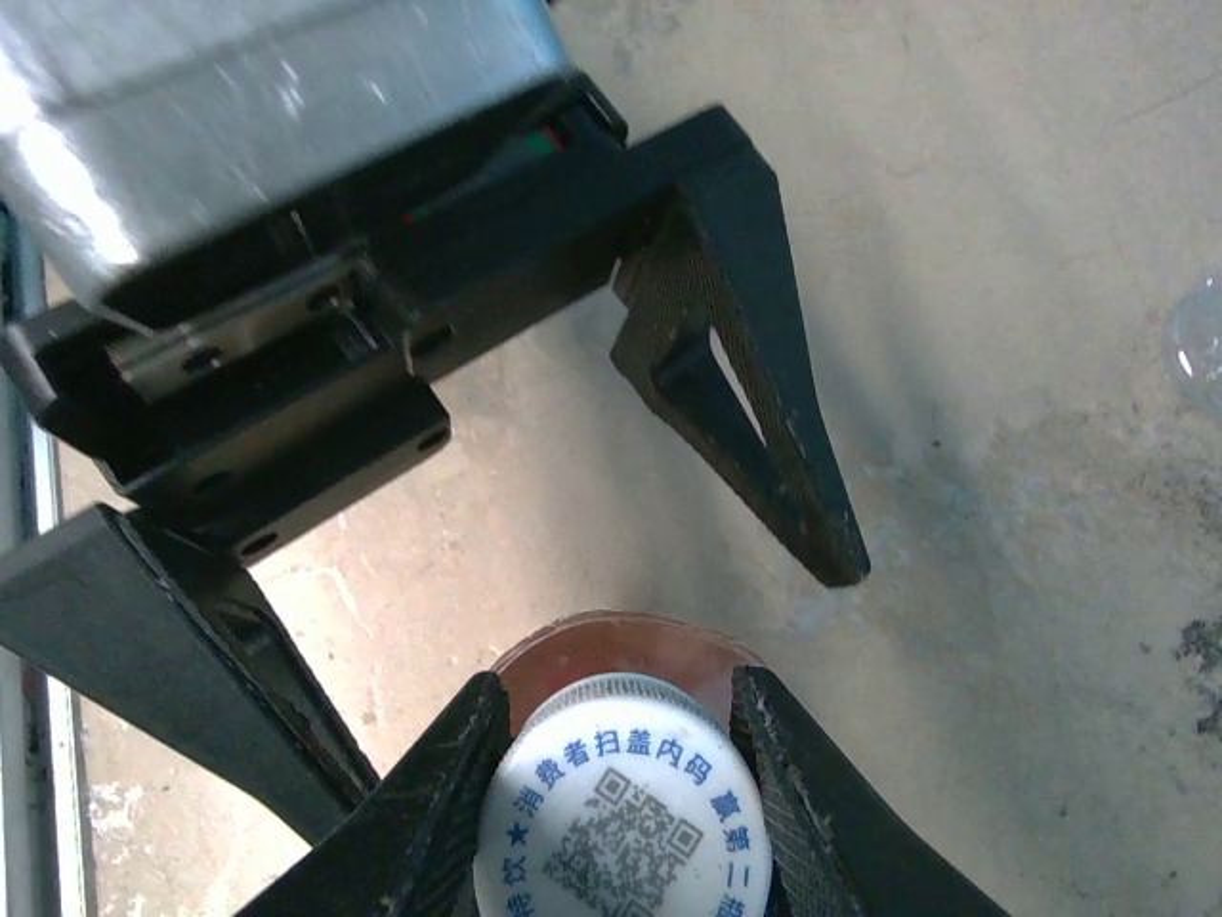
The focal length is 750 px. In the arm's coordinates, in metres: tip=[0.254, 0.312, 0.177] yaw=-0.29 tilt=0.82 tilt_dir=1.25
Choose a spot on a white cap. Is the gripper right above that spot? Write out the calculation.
White cap: at (621, 807)
Going straight down, the gripper lands at: (622, 709)
Error right in the image: about -0.001 m
Error up in the image: about -0.009 m
Image right, in the arm's axes = (cos(yaw), sin(yaw)) = (cos(-0.29), sin(-0.29)) = (0.958, -0.286)
Image up, in the arm's axes = (-sin(yaw), cos(yaw)) = (0.286, 0.958)
Move = error right * image right + error up * image up = -0.001 * (0.958, -0.286) + (-0.009) * (0.286, 0.958) = (-0.004, -0.008) m
Target = tip + move = (0.254, 0.312) + (-0.004, -0.008) = (0.250, 0.304) m
Distance to move = sqrt((-0.004)^2 + (-0.008)^2) = 0.009 m
Lined up (within 0.02 m)? 0.009 < 0.02, so yes
